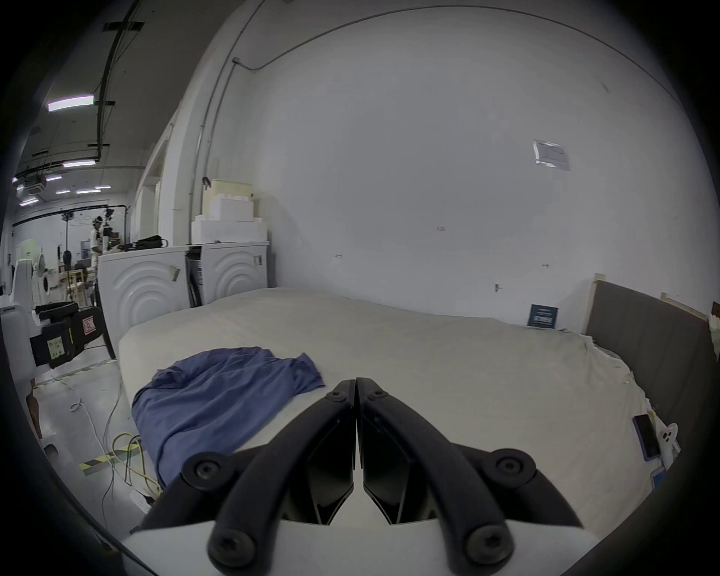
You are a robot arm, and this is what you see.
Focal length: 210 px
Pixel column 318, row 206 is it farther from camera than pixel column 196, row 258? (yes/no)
yes
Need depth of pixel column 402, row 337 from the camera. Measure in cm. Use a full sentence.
Relative to the camera, pixel column 402, row 337 sits at a depth of 78.0 centimeters.
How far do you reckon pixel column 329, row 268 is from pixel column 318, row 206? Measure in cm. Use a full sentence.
The distance separating pixel column 329, row 268 and pixel column 318, row 206 is roughly 45.0 centimeters.
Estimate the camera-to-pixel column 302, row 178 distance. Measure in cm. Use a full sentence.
The camera is separated from pixel column 302, row 178 by 143.8 centimeters.
